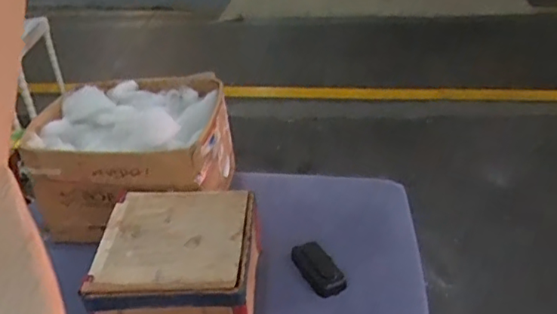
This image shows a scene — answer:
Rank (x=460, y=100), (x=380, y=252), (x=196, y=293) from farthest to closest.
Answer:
(x=460, y=100)
(x=380, y=252)
(x=196, y=293)

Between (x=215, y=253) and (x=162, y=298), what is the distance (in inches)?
3.73

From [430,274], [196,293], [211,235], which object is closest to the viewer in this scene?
[196,293]

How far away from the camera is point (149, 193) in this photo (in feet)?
3.074

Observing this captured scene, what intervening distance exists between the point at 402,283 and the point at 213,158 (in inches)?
14.91

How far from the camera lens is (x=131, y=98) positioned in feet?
3.711

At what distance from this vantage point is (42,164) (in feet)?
3.223

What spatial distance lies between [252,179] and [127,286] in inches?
18.25

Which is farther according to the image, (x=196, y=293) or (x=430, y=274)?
(x=430, y=274)

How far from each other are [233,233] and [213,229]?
0.033 meters

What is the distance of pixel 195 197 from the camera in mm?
925

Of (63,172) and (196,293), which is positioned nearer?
(196,293)

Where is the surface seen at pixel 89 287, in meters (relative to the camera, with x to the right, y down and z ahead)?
(-0.248, 0.172, 0.775)

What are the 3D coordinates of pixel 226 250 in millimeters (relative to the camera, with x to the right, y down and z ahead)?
(-74, 133, 838)

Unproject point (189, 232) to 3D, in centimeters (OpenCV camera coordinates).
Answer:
(-13.0, 11.1, 86.8)

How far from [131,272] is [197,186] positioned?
207 mm

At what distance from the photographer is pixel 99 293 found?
2.541 ft

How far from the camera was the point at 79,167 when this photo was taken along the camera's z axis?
957 mm

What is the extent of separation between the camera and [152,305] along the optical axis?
783mm

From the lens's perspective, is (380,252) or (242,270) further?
(380,252)

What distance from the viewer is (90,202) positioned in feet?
3.286

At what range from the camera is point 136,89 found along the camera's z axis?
45.60 inches
